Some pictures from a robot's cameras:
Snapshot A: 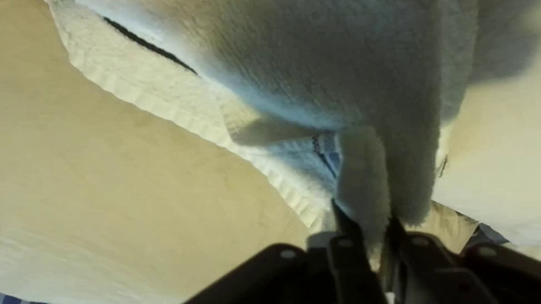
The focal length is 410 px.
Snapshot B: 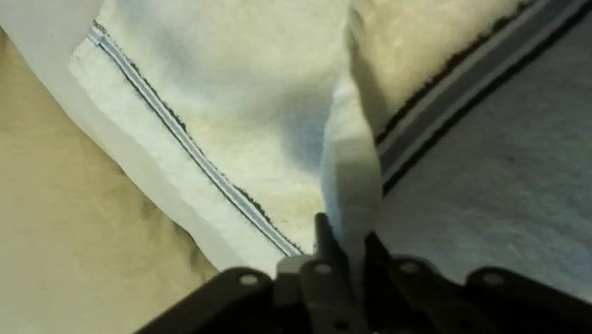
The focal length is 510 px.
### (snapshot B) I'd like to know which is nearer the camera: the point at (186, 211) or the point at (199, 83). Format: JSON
{"value": "point at (199, 83)"}

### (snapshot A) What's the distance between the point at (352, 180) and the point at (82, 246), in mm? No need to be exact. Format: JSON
{"value_mm": 355}

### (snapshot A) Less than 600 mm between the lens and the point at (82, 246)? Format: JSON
{"value": true}

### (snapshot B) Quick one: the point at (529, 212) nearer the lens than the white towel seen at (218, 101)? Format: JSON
{"value": true}

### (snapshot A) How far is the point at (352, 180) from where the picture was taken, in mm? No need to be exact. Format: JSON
{"value_mm": 138}

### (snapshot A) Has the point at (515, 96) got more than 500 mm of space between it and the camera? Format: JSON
{"value": false}

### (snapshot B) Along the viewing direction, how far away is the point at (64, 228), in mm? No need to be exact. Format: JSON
{"value_mm": 369}

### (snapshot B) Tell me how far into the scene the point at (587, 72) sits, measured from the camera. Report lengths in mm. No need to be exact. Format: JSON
{"value_mm": 169}

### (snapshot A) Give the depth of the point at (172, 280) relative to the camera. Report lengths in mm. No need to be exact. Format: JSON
{"value_mm": 439}

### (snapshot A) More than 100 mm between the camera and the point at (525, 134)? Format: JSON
{"value": true}

